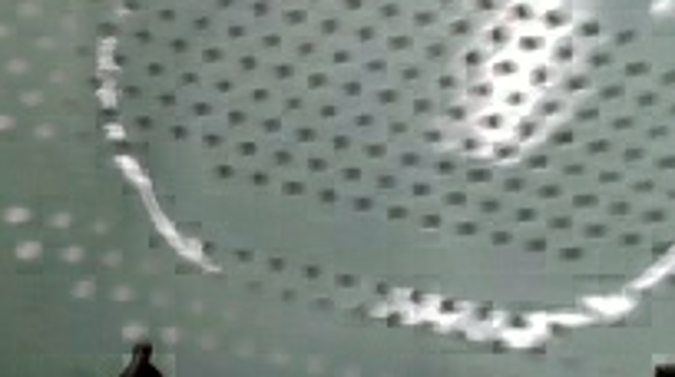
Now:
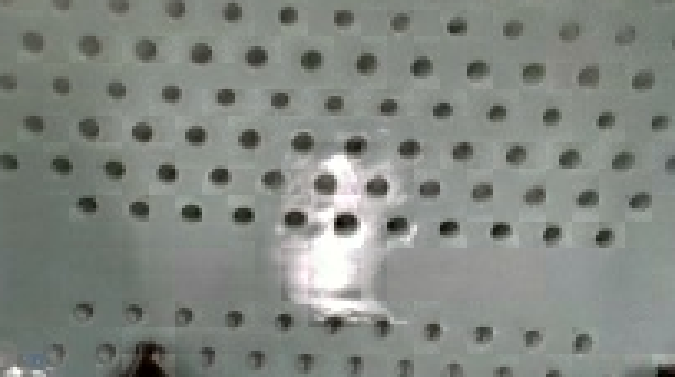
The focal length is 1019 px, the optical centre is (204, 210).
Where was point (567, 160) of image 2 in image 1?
[394, 98]
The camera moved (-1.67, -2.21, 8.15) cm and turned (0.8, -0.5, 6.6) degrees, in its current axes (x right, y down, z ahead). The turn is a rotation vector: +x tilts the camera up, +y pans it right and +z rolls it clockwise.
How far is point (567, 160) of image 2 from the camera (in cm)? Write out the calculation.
In image 1: (394, 98)
Lens distortion: small
With the camera's turn undone = (394, 98) rotated by (-0.8, 0.5, -6.6) degrees = (390, 91)
Shift in x = 390 − 567 = -177 px
Pixels from centre = 390 − 204 = 186 px
Depth = (focal length × move right − pixels from centre × move ahead) ÷ shift = (1019 × (-1.67) − 186 × 8.15) ÷ (-177) = (-1701.73 − 1515.9) ÷ (-177) = -3217.63 ÷ (-177) = 18.2 cm
